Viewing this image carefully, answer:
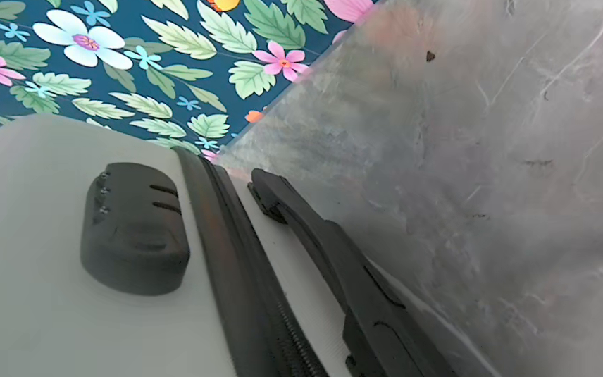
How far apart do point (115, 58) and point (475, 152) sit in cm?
49.3

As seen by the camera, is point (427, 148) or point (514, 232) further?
point (427, 148)

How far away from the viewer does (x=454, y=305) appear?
237mm

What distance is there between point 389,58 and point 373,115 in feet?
0.139

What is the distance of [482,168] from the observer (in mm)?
244

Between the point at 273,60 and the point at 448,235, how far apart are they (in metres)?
0.360

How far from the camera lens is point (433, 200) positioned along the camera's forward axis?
0.274 meters

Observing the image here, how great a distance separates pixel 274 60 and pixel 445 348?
40.0 cm

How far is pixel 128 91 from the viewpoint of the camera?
0.685m

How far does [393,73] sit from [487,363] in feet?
0.703

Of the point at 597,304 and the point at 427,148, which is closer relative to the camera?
the point at 597,304

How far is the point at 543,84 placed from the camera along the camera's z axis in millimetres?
219

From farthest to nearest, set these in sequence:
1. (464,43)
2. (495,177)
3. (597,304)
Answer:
1. (464,43)
2. (495,177)
3. (597,304)

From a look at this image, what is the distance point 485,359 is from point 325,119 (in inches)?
10.63

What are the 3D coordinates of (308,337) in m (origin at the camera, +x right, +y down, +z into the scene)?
(0.004, 0.054, 0.184)

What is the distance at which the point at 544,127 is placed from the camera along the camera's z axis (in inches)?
8.31

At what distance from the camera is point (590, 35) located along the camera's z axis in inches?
7.89

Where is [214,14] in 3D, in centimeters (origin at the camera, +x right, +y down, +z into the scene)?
(-7.7, -16.0, 51.4)

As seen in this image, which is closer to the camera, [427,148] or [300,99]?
[427,148]

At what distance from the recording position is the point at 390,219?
309mm

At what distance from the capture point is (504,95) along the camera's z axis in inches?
9.52

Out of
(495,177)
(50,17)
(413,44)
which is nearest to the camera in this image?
(495,177)

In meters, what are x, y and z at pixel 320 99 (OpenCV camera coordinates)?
(0.024, -0.078, 0.458)
